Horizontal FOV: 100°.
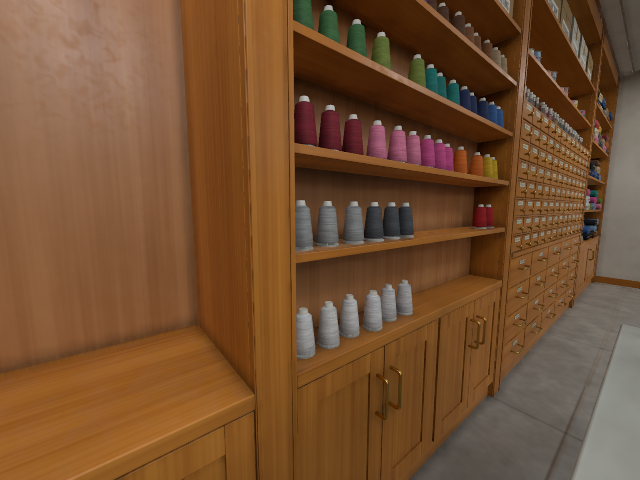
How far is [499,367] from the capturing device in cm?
148.6

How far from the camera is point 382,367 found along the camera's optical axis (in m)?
0.803

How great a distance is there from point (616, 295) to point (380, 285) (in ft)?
12.878

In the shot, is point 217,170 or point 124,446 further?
point 217,170

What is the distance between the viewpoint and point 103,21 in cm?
65.8

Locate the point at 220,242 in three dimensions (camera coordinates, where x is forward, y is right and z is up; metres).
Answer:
(0.634, -0.235, -0.006)

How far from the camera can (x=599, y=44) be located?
2.470 metres

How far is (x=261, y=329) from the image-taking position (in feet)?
1.750

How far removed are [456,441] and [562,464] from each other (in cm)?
38.5

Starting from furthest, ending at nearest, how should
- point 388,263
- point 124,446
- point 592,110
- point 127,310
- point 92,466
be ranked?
point 592,110, point 388,263, point 127,310, point 124,446, point 92,466

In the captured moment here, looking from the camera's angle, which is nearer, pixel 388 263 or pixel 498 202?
pixel 388 263

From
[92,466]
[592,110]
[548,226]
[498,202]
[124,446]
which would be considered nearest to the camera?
[92,466]

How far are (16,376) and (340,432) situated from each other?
2.514ft

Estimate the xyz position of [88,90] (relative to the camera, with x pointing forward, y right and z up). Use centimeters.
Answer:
(65.2, -56.2, 36.3)

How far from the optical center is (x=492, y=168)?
49.11 inches

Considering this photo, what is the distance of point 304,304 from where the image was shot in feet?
2.616

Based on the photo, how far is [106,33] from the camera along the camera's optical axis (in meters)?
0.663

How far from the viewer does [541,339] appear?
209.9 centimetres

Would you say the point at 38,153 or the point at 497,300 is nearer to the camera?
the point at 38,153

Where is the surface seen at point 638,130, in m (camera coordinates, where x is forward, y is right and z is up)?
(3.344, 3.963, 1.362)

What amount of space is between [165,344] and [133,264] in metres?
0.236

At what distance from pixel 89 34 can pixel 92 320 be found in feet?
2.311

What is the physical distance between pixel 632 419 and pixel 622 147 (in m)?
4.904
